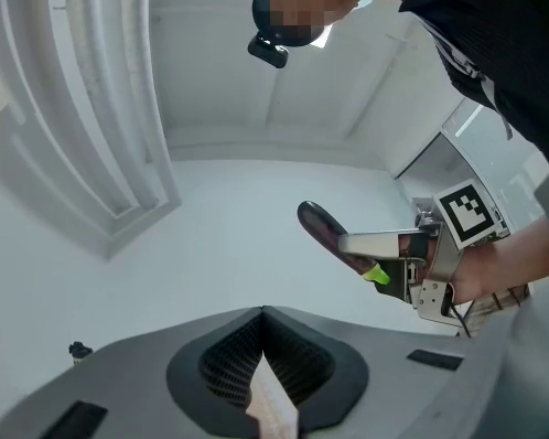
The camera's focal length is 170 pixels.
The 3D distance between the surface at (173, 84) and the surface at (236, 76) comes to 0.69 m.
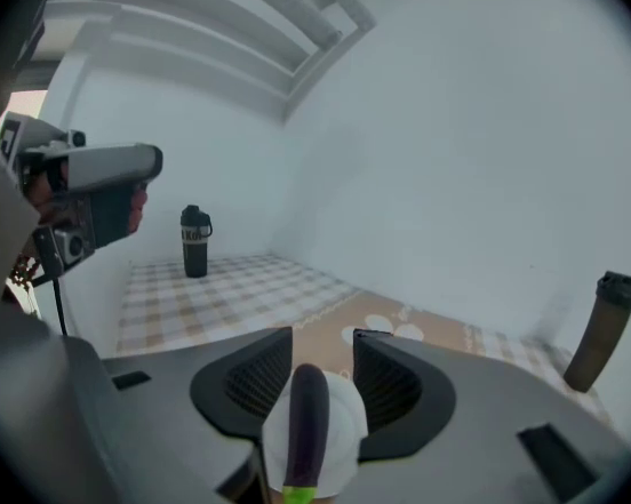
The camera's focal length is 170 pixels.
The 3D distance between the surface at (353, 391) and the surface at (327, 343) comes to 0.12 m.
